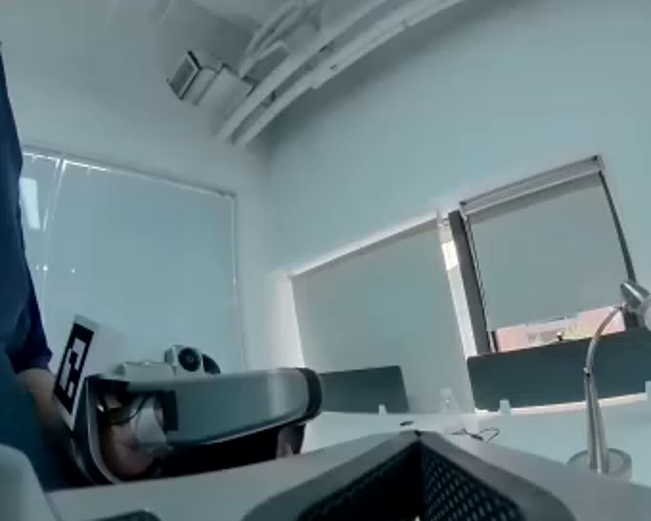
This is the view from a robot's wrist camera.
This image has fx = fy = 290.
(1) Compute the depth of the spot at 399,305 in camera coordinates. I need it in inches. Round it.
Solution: 62 inches
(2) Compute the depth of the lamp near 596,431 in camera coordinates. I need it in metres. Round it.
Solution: 0.35 metres
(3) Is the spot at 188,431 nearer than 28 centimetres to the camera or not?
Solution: yes
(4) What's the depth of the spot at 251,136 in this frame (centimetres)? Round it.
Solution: 227 centimetres
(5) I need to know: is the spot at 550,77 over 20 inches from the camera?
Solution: yes
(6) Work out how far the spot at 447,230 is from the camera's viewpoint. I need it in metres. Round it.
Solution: 1.45 metres
